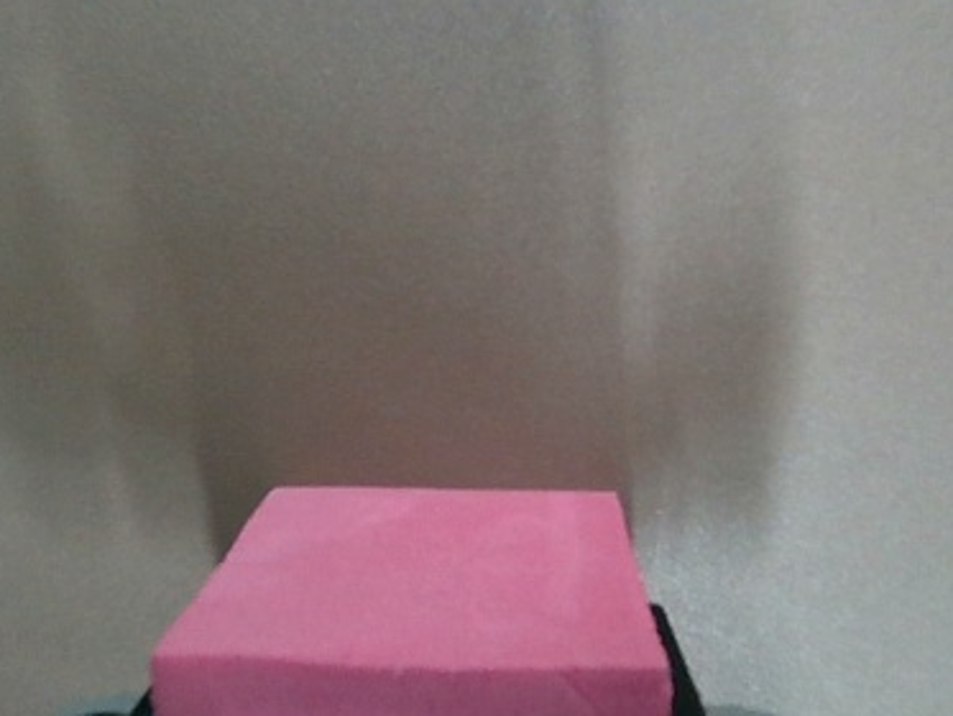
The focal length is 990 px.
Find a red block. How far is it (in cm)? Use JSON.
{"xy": [410, 691], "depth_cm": 11.3}
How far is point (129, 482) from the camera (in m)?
0.17
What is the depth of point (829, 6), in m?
0.15
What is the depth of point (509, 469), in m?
0.17
